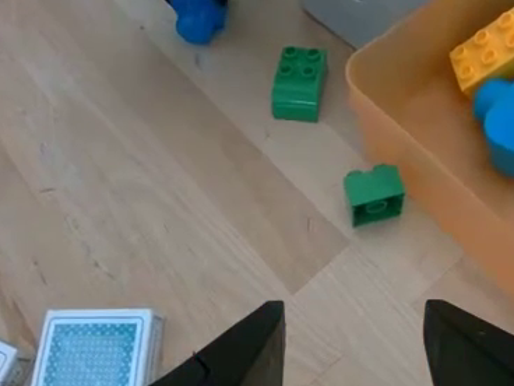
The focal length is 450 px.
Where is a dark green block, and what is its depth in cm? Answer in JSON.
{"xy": [299, 79], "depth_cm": 30.4}
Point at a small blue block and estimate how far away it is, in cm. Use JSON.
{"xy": [200, 11], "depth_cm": 32.9}
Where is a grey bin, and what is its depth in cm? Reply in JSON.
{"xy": [358, 18], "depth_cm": 29.6}
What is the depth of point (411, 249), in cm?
27.0
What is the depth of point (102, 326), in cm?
25.7
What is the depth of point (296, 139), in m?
0.31
